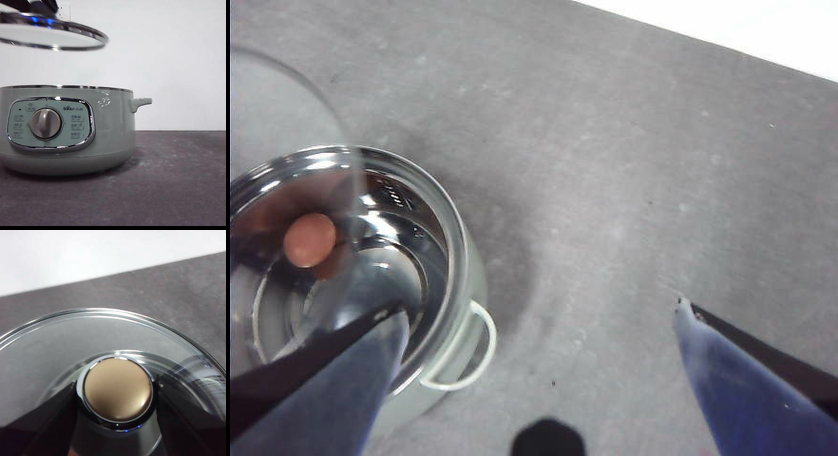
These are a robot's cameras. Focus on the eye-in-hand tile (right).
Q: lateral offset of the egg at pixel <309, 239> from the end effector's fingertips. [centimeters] Left by 21.9cm
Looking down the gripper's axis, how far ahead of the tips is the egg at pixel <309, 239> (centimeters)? 26.0cm
